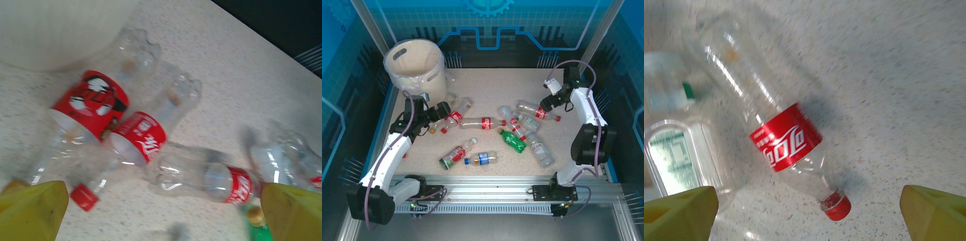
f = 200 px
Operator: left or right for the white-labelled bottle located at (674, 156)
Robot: left
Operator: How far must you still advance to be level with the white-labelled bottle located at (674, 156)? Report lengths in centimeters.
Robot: 7.2
